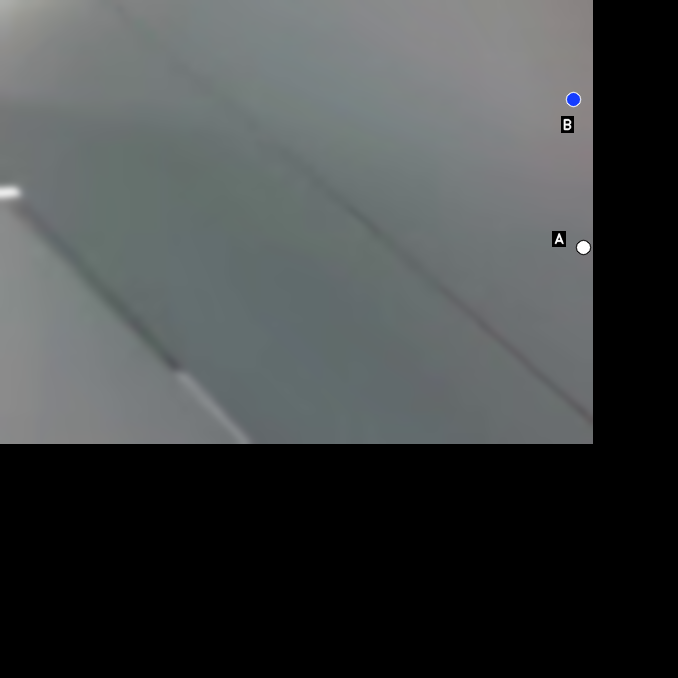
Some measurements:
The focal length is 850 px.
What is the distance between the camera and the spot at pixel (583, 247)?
around 49.2 cm
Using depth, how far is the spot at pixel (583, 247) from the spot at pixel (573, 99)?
around 9.2 cm
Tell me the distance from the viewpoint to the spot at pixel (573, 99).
around 44.6 cm
